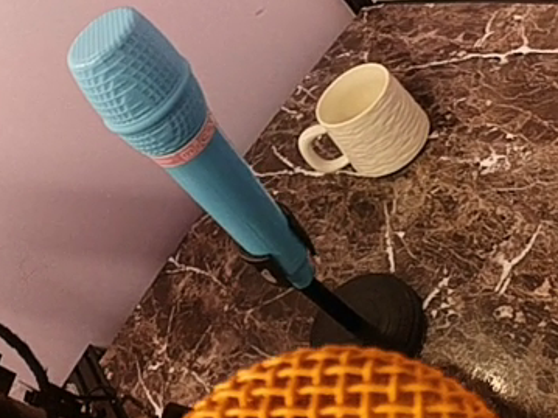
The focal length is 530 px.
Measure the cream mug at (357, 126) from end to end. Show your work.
Physical size ≈ 11.9 cm
Edge pixels: (324, 93), (399, 168)
Size in pixels = sqrt((399 - 324)^2 + (168 - 93)^2) = 106 px
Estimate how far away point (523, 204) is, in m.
0.46
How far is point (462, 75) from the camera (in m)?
0.60
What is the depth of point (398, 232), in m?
0.52
